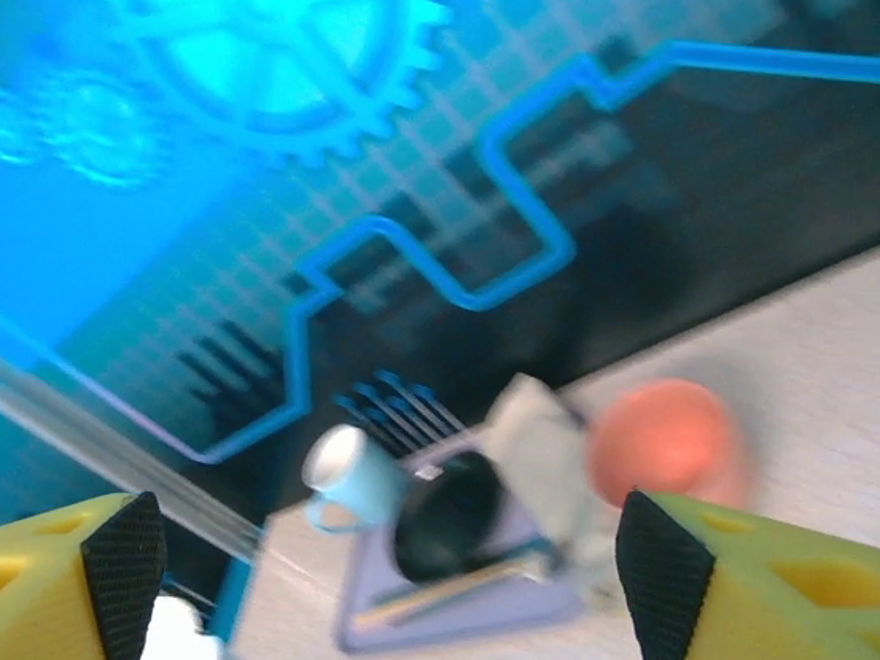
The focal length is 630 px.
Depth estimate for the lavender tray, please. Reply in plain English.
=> The camera is 54.2 cm from the lavender tray.
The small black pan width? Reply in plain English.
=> Somewhere near 14.5 cm.
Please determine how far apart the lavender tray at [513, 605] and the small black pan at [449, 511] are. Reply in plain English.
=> It's about 13.5 cm.
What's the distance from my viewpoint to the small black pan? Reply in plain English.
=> The depth is 66.3 cm.
